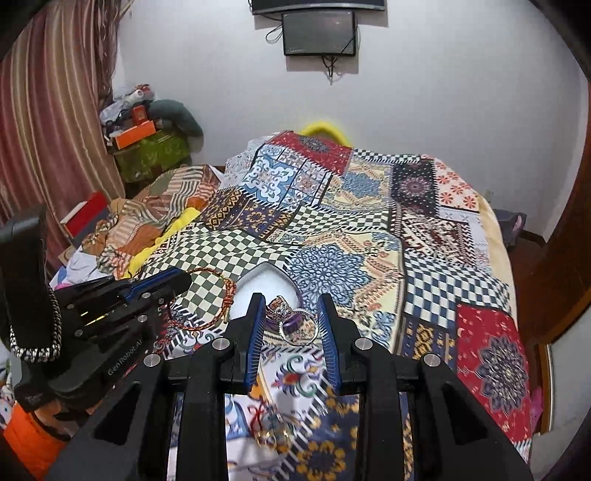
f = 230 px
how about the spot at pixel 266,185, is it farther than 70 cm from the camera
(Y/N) N.
